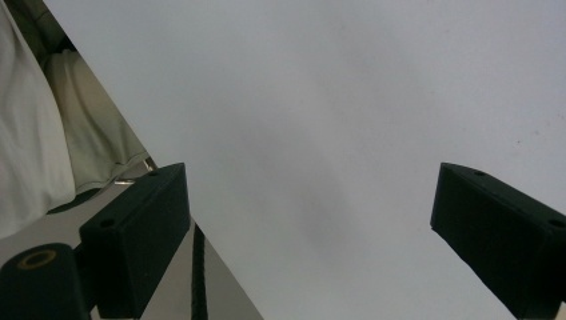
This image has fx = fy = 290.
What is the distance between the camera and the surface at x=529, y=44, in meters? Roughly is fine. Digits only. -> 0.19
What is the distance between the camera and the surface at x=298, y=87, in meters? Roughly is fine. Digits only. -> 0.19
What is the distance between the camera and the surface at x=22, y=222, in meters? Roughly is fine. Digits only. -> 0.34
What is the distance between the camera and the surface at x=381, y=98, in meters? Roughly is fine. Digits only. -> 0.19
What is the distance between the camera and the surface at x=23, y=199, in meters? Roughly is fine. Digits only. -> 0.33
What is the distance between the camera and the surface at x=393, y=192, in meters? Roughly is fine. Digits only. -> 0.20
